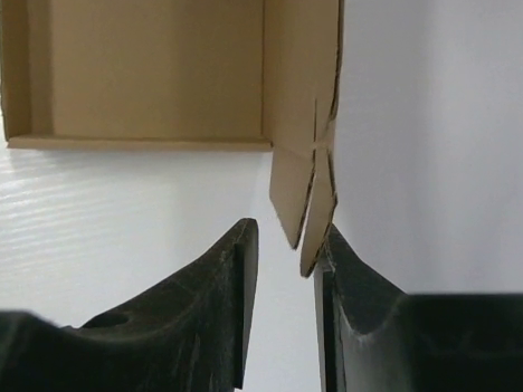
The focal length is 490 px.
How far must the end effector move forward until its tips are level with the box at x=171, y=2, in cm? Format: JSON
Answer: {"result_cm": 16.2}
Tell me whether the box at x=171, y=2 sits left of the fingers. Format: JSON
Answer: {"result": true}
